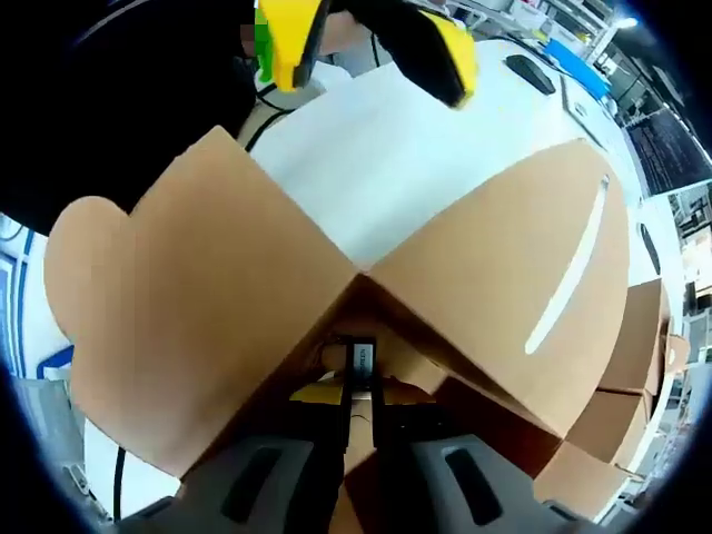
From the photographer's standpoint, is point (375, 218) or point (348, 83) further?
point (348, 83)

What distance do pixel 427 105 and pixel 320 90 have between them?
0.221m

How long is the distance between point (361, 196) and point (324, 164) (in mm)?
37

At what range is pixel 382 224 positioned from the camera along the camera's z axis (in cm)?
14.1

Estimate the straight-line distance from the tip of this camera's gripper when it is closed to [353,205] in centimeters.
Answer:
9.8

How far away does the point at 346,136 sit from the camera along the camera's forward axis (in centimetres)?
15.6

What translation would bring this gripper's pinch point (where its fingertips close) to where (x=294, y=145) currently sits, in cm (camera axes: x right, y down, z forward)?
(-6.1, -14.8, 2.5)

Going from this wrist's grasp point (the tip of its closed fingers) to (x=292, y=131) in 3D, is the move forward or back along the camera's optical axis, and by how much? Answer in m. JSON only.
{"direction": "forward", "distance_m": 0.028}

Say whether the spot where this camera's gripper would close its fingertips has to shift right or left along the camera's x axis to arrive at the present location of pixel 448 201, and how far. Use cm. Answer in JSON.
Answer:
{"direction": "right", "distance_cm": 4.8}

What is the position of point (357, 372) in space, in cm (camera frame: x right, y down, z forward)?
(-0.2, 5.2, 11.1)

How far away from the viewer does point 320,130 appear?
0.513 ft

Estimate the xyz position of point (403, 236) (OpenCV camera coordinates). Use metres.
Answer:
(0.026, -0.020, 0.140)

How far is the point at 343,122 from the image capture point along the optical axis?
0.521 ft

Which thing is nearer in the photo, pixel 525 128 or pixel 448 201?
pixel 448 201

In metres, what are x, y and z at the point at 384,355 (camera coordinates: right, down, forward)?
(0.013, 0.047, 0.121)

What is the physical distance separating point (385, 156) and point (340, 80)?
261mm

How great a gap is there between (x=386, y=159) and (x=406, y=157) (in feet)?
0.050

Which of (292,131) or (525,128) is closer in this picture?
(292,131)

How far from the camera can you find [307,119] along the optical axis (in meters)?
0.159

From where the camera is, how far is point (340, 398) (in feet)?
0.276

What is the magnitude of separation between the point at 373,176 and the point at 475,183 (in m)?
0.077

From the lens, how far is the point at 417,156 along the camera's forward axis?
6.07 inches

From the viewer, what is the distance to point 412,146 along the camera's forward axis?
0.512ft

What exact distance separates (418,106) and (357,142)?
77mm

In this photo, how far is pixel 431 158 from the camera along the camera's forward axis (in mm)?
155
